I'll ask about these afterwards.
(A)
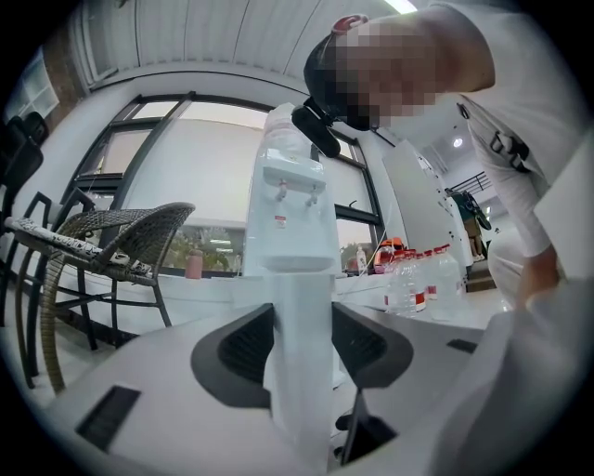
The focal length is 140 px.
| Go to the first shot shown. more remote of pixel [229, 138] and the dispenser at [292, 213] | pixel [229, 138] |
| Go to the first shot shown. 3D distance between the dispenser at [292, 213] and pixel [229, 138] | 1.36 m |
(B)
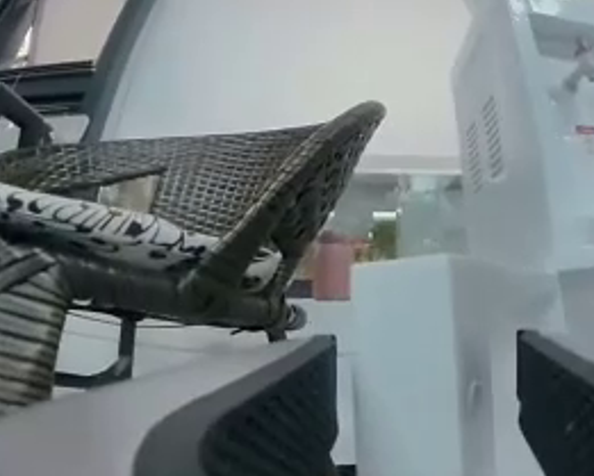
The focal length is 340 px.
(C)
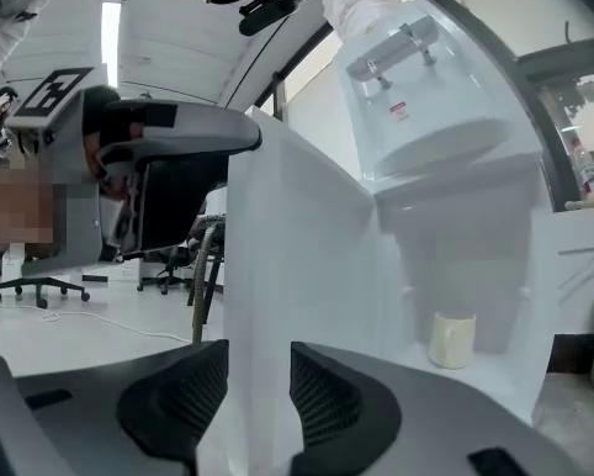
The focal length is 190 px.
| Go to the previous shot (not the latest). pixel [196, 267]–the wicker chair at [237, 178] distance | 0.39 m |
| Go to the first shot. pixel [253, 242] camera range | 0.35 m |
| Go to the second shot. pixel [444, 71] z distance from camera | 1.03 m |
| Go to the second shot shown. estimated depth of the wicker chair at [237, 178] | 0.55 m |
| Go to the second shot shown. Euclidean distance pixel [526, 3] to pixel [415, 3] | 1.00 m |
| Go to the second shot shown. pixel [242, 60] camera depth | 1.16 m |
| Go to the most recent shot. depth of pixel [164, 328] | 0.77 m |
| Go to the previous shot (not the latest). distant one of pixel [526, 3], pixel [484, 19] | pixel [484, 19] |
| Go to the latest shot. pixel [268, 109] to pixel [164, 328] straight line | 2.67 m |
